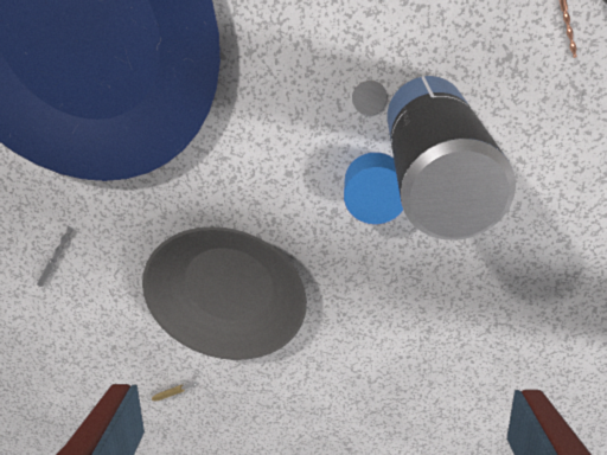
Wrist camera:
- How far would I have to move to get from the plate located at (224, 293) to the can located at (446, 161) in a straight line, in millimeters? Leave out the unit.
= 270
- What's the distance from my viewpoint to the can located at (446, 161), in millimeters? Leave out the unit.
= 221
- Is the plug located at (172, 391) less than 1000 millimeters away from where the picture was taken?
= yes
